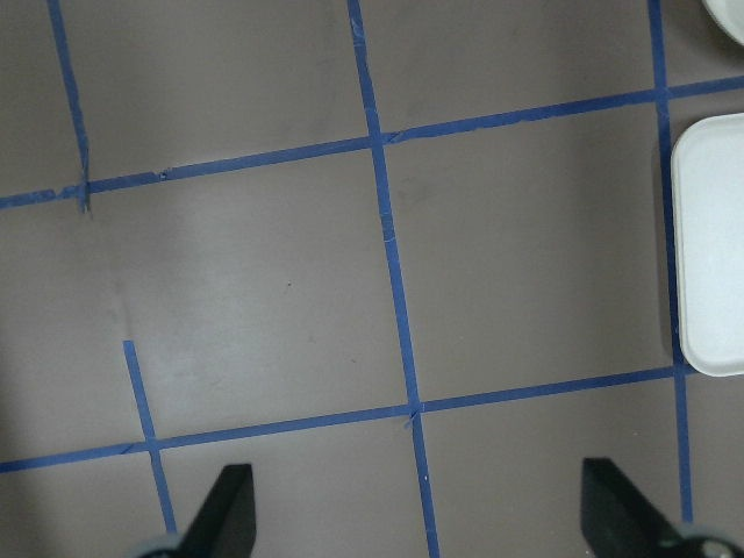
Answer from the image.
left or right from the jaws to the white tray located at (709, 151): Right
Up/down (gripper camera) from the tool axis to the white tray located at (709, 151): Up
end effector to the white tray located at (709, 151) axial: 30.1 centimeters
